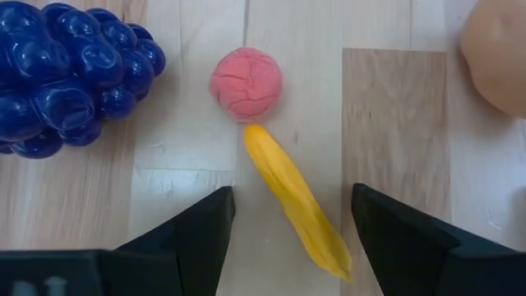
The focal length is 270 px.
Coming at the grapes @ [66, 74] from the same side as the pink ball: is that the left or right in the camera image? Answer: Right.
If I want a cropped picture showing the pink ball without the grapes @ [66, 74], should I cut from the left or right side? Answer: Left.
